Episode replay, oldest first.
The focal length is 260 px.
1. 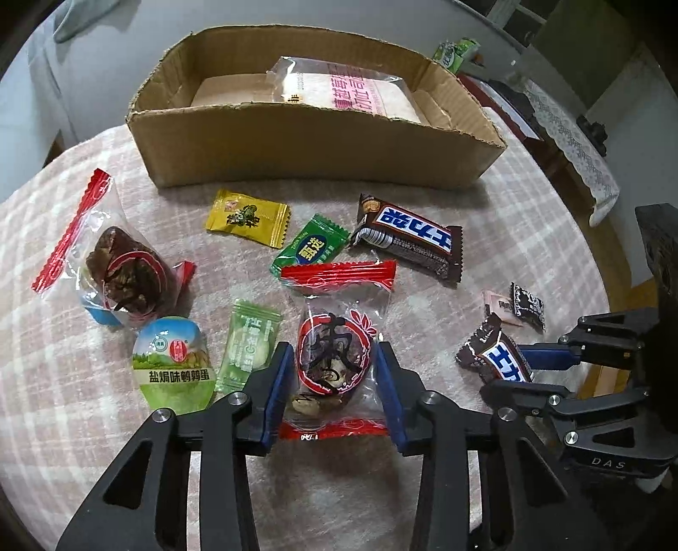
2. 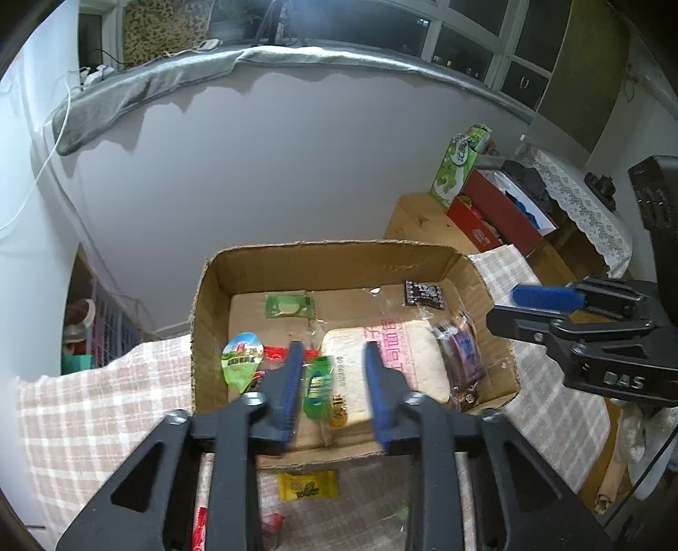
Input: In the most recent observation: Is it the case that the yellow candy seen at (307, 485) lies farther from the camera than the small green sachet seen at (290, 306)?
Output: no
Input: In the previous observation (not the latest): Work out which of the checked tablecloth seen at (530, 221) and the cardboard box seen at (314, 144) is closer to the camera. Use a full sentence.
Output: Comparing the checked tablecloth seen at (530, 221) and the cardboard box seen at (314, 144), the smaller distance from the camera belongs to the cardboard box.
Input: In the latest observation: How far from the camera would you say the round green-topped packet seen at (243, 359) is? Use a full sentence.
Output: The distance between the lens and the round green-topped packet seen at (243, 359) is 19.4 cm.
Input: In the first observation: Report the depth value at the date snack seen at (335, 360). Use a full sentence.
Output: Seen from the camera, the date snack seen at (335, 360) lies at a depth of 10.1 cm.
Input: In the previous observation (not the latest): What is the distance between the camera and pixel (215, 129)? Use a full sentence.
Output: The estimated depth of pixel (215, 129) from the camera is 10.5 cm.
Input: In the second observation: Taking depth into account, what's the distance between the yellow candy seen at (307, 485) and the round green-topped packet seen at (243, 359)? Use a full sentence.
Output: A straight line from the yellow candy seen at (307, 485) to the round green-topped packet seen at (243, 359) would be 11.6 cm long.
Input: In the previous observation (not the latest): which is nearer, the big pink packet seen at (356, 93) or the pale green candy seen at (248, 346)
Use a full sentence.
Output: Of the two, the big pink packet seen at (356, 93) and the pale green candy seen at (248, 346), the one nearest the camera is the pale green candy.
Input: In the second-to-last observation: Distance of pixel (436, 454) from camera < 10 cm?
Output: yes
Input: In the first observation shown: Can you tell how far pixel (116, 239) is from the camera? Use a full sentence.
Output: From the lens, pixel (116, 239) is about 8.0 cm away.
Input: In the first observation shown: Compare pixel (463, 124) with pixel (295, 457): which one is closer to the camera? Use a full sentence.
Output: Weighing pixel (463, 124) against pixel (295, 457) for camera distance, the nearer is pixel (295, 457).
